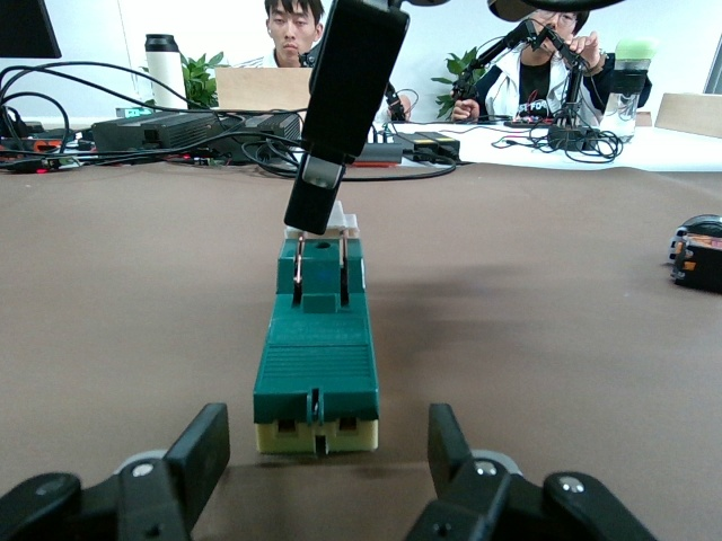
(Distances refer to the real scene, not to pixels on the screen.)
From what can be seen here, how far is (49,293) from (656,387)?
34.2cm

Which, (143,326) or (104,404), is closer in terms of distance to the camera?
(104,404)

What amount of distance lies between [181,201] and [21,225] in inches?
5.56

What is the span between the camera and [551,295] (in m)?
0.277

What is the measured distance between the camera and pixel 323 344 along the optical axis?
0.173 m

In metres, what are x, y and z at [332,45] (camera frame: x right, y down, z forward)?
(-0.013, -0.091, 0.172)

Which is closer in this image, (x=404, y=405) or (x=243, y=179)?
(x=404, y=405)

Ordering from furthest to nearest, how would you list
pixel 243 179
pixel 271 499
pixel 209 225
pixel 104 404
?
pixel 243 179
pixel 209 225
pixel 104 404
pixel 271 499

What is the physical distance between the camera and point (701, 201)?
0.490 meters

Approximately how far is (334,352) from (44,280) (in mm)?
241

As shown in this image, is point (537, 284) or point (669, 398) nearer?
point (669, 398)

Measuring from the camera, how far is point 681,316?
25.4 cm

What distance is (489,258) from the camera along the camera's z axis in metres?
0.332

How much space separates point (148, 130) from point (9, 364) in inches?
21.89

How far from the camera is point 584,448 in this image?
16.4 centimetres

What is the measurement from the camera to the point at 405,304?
26.5cm

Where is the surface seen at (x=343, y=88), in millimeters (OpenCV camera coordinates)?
(-9, -77, 180)

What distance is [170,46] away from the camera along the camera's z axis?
3.100ft

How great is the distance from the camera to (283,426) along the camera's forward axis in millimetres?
156

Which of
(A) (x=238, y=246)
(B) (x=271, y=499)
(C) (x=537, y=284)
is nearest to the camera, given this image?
(B) (x=271, y=499)

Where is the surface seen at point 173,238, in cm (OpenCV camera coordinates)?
(-16.1, -3.1, 36.8)

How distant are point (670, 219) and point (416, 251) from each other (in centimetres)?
27.8

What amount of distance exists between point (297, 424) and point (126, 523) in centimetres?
7.3
